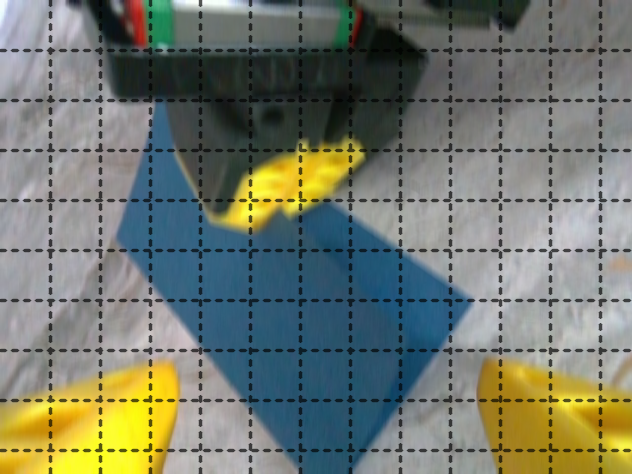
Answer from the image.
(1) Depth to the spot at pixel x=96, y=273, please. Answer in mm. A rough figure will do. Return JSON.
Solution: {"value_mm": 260}
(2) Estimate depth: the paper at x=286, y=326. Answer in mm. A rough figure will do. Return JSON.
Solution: {"value_mm": 148}
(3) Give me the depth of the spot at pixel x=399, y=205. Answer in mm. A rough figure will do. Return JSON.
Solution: {"value_mm": 149}
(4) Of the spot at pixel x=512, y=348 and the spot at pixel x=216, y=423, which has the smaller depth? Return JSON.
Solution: {"value": "spot at pixel x=512, y=348"}
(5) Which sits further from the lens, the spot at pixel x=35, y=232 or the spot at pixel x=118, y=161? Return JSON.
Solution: {"value": "spot at pixel x=35, y=232"}
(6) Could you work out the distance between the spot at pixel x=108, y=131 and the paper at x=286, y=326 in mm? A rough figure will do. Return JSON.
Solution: {"value_mm": 224}
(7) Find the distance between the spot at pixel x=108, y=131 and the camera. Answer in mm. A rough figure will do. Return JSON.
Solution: {"value_mm": 280}
